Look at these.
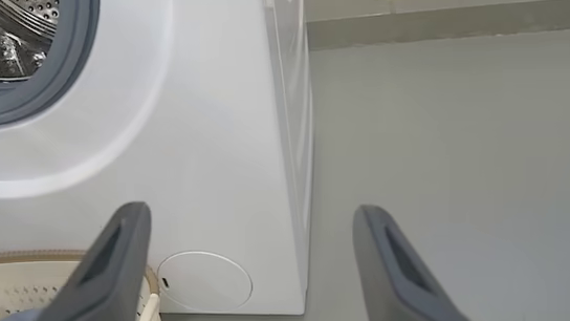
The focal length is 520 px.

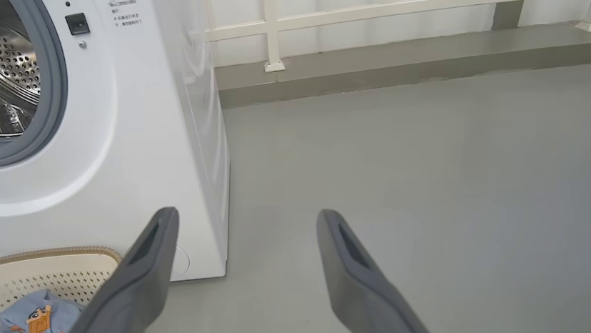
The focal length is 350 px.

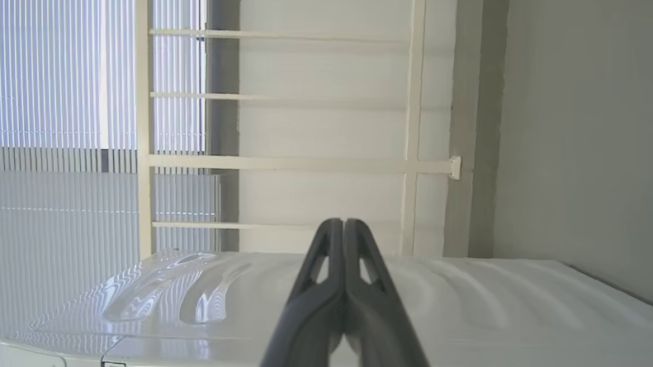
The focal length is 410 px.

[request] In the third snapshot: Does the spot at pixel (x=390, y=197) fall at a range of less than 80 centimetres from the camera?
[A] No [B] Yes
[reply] A
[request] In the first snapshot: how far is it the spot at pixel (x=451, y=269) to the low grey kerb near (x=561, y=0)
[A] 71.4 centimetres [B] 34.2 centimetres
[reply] A
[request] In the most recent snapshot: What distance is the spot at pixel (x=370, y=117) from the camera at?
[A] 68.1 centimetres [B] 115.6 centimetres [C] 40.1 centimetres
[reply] B
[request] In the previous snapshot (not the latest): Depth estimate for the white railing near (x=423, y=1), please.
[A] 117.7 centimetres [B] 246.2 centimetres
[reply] A
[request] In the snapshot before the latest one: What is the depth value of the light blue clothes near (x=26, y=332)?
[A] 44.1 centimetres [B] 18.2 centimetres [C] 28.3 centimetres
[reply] A
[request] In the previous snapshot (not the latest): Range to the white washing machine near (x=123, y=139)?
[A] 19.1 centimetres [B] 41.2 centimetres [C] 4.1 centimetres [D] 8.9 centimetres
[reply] B
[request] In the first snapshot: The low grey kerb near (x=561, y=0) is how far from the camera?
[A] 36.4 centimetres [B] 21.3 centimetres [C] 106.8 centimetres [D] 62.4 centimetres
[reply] C
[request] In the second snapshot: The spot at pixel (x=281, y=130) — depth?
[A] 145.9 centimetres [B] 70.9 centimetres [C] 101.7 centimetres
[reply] C
